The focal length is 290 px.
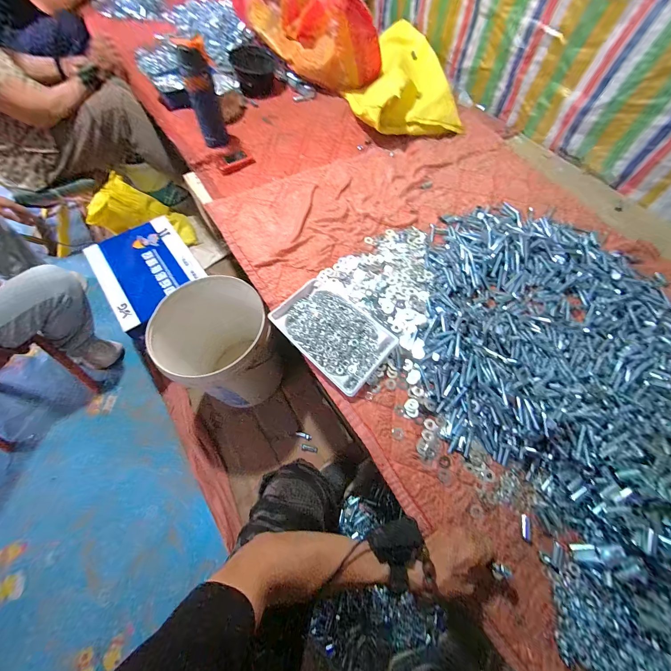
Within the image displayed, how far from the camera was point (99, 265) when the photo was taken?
0.918 metres

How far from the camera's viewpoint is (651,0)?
0.568 meters

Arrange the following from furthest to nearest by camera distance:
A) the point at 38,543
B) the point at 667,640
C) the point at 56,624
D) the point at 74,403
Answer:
the point at 74,403 > the point at 38,543 > the point at 56,624 > the point at 667,640

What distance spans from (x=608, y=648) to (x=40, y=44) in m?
2.467

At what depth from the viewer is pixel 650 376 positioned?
531 millimetres

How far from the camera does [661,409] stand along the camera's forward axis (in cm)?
49.7

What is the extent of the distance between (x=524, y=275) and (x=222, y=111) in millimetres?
941

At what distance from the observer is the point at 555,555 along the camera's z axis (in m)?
0.456

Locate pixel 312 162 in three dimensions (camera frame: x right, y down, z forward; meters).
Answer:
(-0.067, -0.509, 0.855)

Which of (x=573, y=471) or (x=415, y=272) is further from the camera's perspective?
(x=415, y=272)

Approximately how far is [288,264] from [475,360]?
461 mm

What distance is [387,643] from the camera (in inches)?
27.03

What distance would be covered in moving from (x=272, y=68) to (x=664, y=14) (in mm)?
1010

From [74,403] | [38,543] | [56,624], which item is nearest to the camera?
[56,624]

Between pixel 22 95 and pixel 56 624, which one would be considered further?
pixel 22 95

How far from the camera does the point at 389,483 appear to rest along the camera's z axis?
0.503 m

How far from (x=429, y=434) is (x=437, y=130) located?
872 mm

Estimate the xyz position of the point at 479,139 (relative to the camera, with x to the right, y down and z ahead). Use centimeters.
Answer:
(44.1, -59.9, 89.1)

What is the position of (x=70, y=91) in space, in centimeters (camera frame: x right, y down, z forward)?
(-84.0, -77.2, 92.2)

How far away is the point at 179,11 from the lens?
123.6 cm

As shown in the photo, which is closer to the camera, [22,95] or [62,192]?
[22,95]

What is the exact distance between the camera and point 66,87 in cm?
91.2

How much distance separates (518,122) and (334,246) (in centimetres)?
72.3
